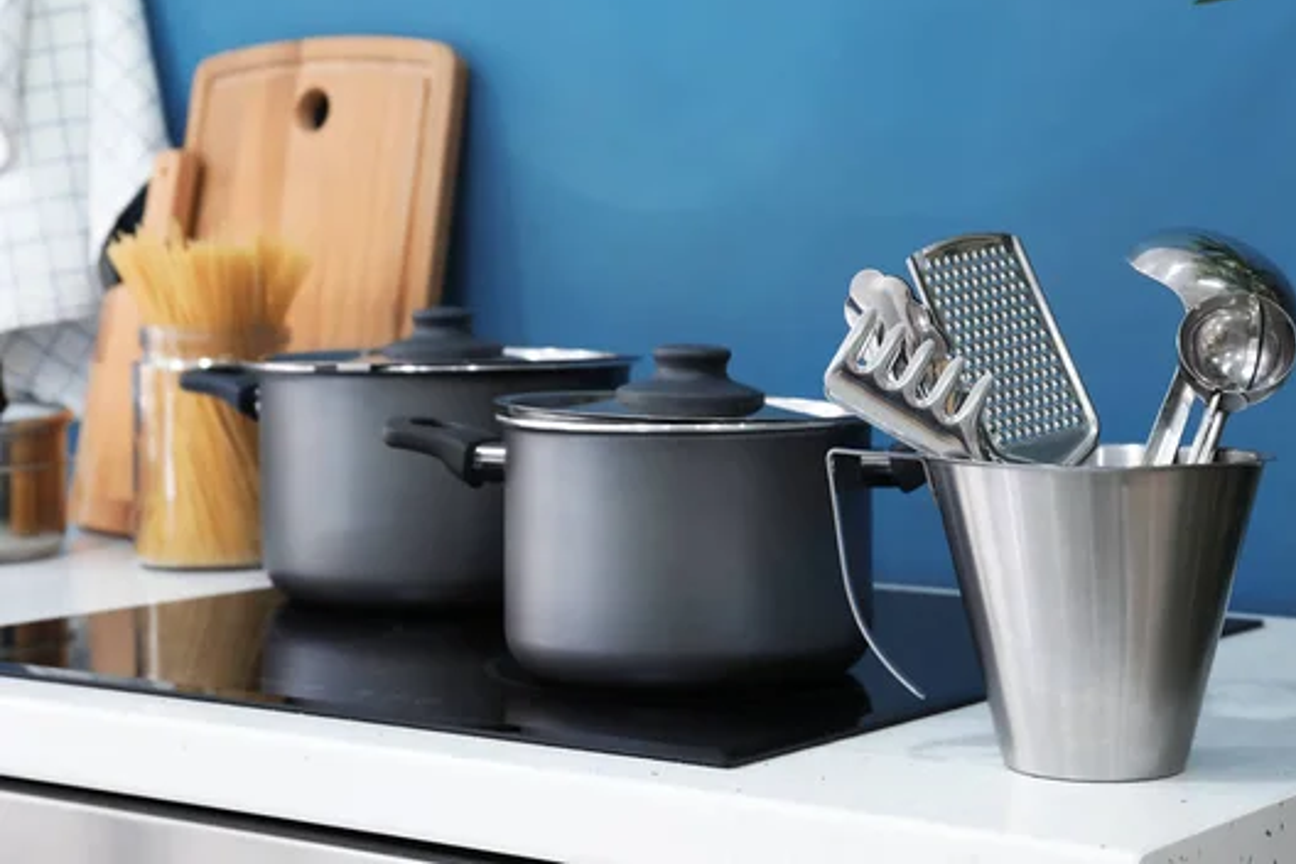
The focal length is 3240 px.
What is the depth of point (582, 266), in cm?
236.4
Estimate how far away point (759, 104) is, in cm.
225.8
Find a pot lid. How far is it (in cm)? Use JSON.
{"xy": [440, 349], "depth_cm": 201.4}
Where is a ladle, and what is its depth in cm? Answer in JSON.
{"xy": [1194, 288], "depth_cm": 155.4}
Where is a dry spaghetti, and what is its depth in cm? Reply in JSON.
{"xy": [190, 423], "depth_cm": 223.8}
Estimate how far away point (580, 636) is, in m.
1.69
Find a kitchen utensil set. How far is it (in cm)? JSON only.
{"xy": [1066, 497], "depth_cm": 146.5}
